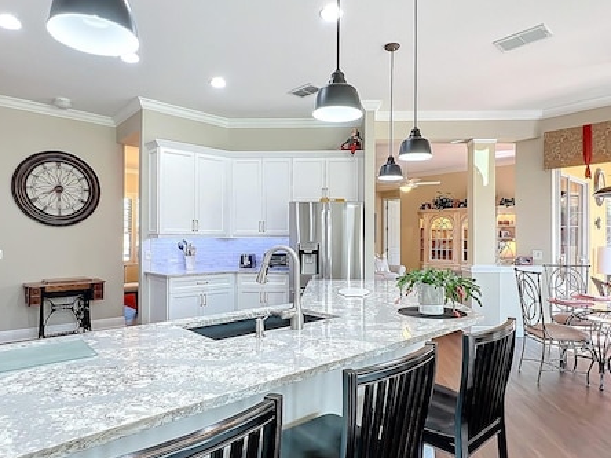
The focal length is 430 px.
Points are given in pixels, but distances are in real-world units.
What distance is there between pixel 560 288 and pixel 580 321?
0.77 meters

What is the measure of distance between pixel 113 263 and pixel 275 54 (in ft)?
12.9

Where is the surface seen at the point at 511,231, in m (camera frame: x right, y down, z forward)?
(4.49, 0.07, 9.20)

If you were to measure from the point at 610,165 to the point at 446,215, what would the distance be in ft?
10.6

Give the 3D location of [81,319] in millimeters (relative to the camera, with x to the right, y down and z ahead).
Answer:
(-2912, 1190, 5578)

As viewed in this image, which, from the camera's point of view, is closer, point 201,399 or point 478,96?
point 201,399

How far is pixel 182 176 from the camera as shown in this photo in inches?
211

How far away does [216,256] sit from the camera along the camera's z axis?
5.96 meters

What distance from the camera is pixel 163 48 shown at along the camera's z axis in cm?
383

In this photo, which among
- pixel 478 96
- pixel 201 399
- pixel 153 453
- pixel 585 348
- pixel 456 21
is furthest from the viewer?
pixel 478 96

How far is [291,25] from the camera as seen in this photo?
11.1ft

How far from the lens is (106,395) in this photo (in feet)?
3.82

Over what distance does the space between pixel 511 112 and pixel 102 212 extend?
18.7 ft

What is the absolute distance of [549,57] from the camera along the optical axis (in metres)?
3.89

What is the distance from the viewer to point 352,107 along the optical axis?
7.51 feet

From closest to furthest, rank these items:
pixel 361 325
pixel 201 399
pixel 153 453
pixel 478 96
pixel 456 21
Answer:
1. pixel 153 453
2. pixel 201 399
3. pixel 361 325
4. pixel 456 21
5. pixel 478 96

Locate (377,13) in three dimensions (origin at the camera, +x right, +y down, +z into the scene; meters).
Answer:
(0.53, -1.58, 3.15)

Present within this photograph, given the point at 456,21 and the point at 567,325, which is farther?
the point at 567,325

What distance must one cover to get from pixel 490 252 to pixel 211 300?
12.2 ft

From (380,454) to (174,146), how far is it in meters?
4.70

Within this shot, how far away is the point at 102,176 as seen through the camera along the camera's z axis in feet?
19.8

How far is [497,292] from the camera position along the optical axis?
5.56 m

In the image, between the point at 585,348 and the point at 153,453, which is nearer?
the point at 153,453
